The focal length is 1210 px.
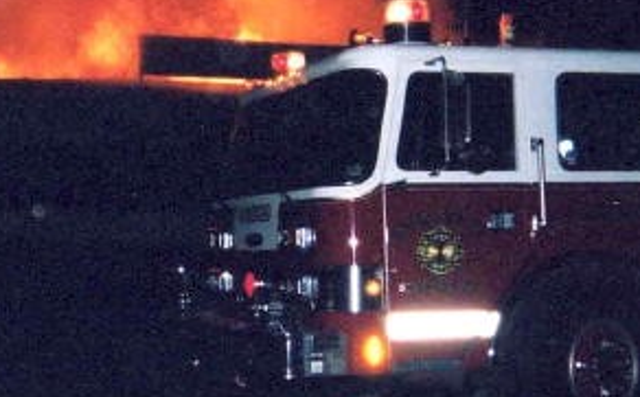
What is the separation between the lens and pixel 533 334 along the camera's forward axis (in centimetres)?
648

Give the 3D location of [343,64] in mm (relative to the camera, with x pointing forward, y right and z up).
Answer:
(6459, 121, 712)

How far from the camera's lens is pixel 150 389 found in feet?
31.4

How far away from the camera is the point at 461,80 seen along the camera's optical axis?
6.16 meters

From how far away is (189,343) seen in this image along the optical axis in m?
7.19

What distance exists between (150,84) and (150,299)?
4398 mm

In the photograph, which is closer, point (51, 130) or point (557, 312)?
point (557, 312)

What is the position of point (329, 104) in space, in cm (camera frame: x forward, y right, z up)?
(652, 5, 51)

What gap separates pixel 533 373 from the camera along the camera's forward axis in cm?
644

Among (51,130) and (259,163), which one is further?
(51,130)

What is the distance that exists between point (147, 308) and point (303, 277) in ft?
28.5

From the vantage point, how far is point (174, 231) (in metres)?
17.1

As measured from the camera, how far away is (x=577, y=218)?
660 centimetres

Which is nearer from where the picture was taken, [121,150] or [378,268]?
[378,268]

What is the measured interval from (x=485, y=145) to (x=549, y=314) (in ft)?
3.11

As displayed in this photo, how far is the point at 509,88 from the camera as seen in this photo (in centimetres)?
654

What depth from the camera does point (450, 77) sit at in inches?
242

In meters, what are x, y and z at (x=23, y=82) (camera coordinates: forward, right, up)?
(17.78, -4.44, 1.74)

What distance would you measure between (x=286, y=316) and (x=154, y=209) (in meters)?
11.1

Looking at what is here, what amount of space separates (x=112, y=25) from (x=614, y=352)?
2173cm

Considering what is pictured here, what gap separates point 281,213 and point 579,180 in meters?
1.60
